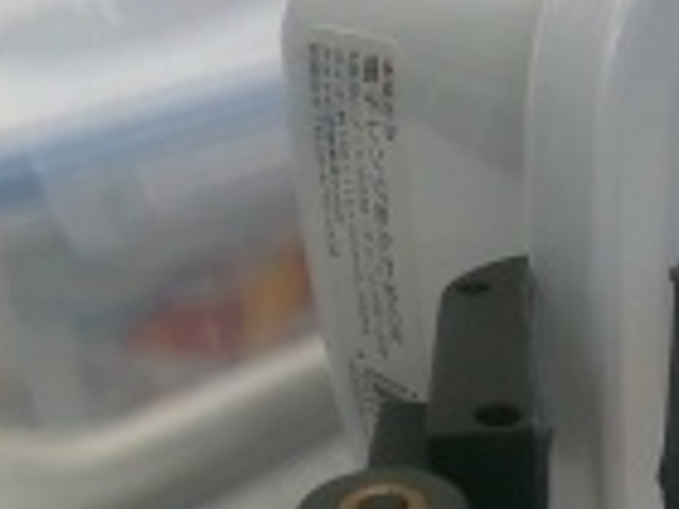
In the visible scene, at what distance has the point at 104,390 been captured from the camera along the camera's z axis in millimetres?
195

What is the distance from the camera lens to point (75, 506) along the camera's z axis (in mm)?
191

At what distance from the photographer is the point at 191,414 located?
20.7 cm

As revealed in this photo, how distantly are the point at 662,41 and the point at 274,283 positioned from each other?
0.371 ft

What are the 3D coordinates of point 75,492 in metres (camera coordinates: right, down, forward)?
(-0.046, 0.043, 0.193)

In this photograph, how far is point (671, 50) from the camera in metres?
0.10

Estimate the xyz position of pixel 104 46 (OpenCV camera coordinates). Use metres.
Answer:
(-0.037, -0.033, 0.186)

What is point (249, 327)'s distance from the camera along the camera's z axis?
20.6 centimetres

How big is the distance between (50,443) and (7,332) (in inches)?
1.04

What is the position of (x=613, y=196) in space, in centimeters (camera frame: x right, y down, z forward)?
(2.8, -0.6, 10.4)

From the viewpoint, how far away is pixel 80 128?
165 millimetres

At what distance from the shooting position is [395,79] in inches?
5.67

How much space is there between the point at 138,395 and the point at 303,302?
36 mm

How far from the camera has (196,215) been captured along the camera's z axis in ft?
0.59

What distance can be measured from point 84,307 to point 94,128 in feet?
0.11

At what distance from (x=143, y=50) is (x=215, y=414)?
0.224 ft

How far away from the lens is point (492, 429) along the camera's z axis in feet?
0.26
